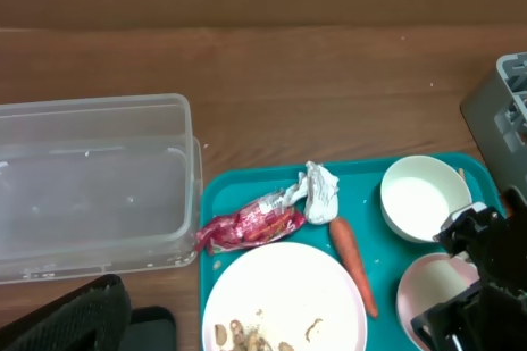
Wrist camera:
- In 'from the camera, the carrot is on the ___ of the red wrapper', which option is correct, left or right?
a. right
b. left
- a
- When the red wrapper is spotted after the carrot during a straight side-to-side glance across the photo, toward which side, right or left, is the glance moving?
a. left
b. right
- a
